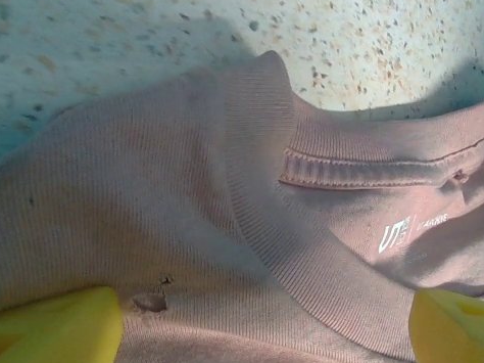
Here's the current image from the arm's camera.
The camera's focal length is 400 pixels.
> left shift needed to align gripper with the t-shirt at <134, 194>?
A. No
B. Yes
B.
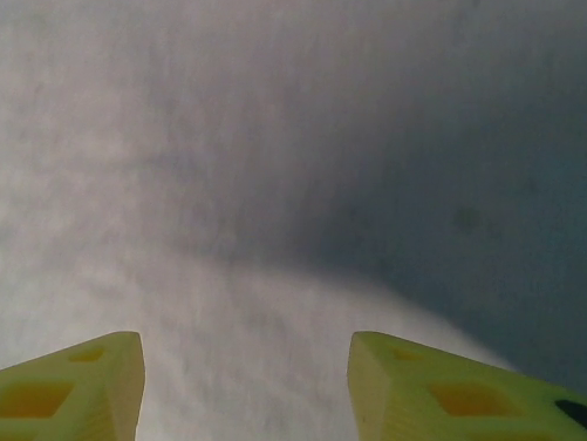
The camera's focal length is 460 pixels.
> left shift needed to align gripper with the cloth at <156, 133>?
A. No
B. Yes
B.
